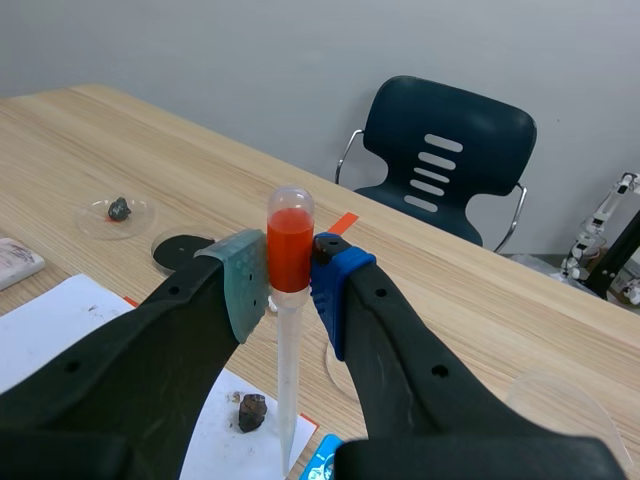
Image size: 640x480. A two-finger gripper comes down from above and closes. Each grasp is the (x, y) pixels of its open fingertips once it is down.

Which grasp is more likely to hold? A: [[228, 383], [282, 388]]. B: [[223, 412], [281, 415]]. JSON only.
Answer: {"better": "B", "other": "misses"}

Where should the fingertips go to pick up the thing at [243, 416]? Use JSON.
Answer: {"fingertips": [[227, 413], [277, 416]]}

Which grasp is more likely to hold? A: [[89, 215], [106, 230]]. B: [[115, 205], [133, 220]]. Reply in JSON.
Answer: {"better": "B", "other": "misses"}

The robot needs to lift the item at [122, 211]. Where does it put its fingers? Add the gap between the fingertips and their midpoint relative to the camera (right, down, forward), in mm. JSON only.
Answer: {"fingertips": [[103, 213], [136, 216]], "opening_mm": 40, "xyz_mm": [-264, -29, 498]}

